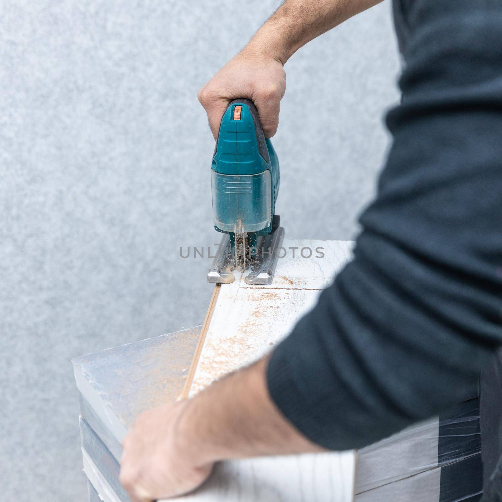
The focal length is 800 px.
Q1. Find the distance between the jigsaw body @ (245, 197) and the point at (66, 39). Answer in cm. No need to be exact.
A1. The distance is about 44 cm.

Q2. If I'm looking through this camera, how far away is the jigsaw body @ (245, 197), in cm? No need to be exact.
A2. Estimated at 87 cm.

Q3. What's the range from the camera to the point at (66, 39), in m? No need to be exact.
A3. 1.12 m.

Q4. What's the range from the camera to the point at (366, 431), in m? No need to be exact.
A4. Its depth is about 0.51 m.

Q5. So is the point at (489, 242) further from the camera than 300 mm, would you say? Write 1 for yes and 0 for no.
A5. 1

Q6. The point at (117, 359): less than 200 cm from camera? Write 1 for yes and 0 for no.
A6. 1

